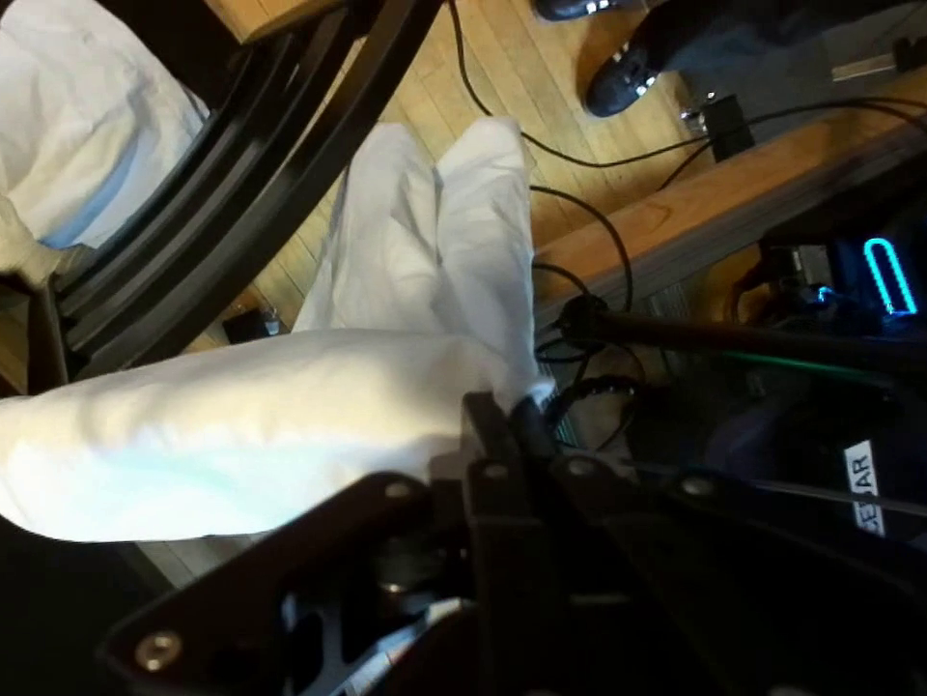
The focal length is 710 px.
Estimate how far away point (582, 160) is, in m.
1.592
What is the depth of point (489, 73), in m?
1.501
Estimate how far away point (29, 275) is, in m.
0.851
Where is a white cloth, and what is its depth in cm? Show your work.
Pixel: (67, 117)
Edge pixels: (1, 190), (135, 37)
Size in pixels = √((135 - 1)² + (190 - 37)²) = 203 px
Physical size ≈ 22.9 cm
Distance from the camera = focal length × physical size / size in pixels = 710 × 22.9 / 203 = 80.1 cm
